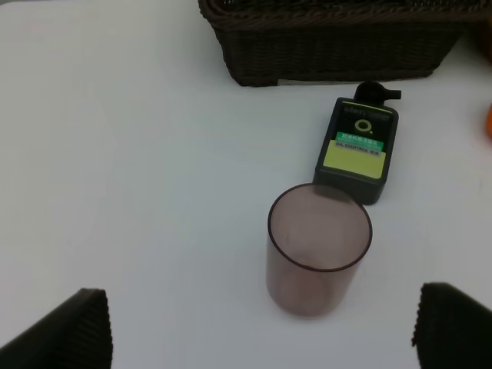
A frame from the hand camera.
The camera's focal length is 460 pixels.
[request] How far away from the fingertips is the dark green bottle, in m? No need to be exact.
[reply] About 0.33 m
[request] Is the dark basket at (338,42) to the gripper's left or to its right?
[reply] Right
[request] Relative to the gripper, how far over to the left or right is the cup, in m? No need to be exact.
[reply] Right: 0.05 m
